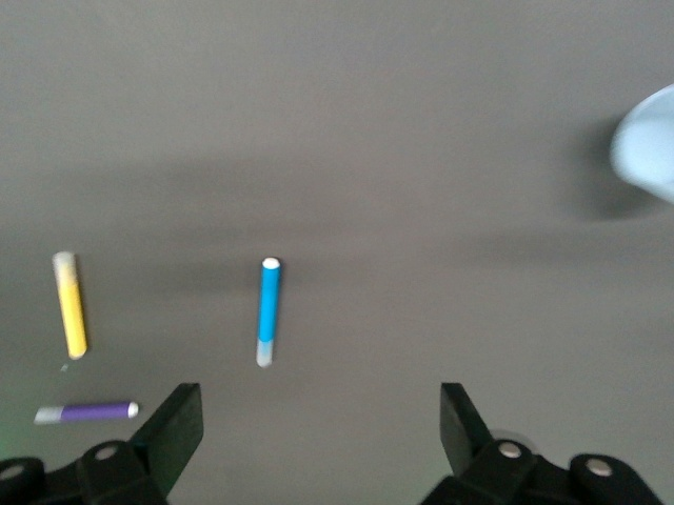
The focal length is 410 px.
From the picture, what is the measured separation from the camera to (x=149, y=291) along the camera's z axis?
1.389 feet

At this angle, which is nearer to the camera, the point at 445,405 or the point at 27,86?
the point at 445,405

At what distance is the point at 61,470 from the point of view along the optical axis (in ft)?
0.347

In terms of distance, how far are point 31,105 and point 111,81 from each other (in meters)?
0.077

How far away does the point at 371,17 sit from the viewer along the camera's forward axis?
0.996 ft

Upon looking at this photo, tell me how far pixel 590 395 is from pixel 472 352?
0.498 feet

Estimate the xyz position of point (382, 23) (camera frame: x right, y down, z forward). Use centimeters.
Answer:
(3.2, -17.4, 30.5)

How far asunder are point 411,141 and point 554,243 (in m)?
0.168

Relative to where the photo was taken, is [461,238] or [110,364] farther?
[110,364]

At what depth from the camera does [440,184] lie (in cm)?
35.8

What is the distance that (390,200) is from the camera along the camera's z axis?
1.204ft

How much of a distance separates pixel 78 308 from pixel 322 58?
0.357 metres

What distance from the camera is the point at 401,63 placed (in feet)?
1.039

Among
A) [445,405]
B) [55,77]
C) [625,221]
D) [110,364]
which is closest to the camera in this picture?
[445,405]

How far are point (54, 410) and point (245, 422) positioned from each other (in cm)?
24.4

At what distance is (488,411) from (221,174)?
0.396m

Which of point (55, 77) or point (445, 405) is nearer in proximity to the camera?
point (445, 405)

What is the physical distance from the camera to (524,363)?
442 mm

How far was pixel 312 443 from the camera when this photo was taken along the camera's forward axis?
0.514m

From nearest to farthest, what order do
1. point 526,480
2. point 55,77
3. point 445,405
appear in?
point 526,480
point 445,405
point 55,77

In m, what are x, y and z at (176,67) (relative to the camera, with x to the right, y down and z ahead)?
(-0.131, -0.150, 0.325)

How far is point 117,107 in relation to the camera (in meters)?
0.341

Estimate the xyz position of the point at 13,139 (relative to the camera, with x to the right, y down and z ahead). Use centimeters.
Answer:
(-28.9, -10.2, 35.8)
